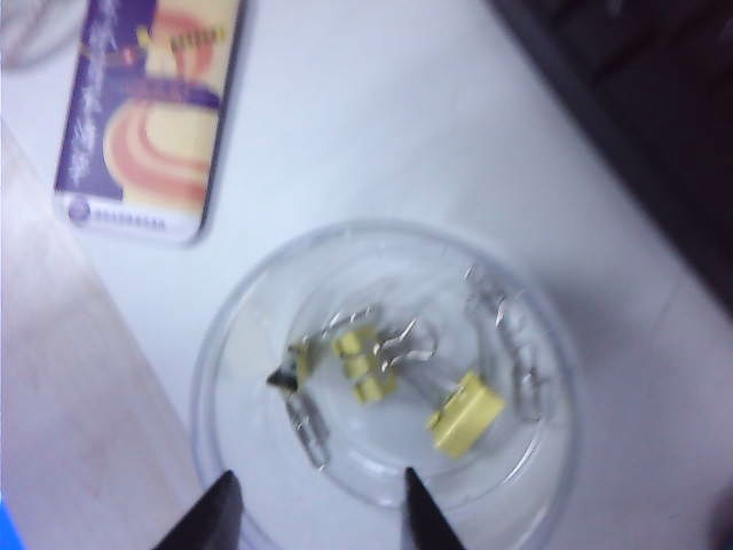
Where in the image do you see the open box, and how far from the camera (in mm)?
(243,312), 207 mm

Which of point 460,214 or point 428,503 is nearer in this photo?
point 428,503

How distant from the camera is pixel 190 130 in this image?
209 millimetres

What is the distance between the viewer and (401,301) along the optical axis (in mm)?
194

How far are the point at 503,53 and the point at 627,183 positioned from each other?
6.6cm

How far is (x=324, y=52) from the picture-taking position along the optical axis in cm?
20.6

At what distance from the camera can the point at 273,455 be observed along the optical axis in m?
0.20

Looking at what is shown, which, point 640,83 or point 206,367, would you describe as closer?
point 640,83

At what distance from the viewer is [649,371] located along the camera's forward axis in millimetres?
176

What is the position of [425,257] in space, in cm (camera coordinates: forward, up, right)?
(19.3, 0.6, 1.9)

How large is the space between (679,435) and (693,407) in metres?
0.01

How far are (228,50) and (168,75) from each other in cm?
2.7

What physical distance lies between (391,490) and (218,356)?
84 mm

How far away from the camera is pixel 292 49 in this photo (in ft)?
0.68

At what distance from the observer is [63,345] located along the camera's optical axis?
28.7 centimetres

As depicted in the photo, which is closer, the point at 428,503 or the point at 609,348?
the point at 428,503

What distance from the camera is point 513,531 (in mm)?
182

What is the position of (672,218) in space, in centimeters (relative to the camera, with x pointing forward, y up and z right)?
(16.6, 1.7, 9.5)
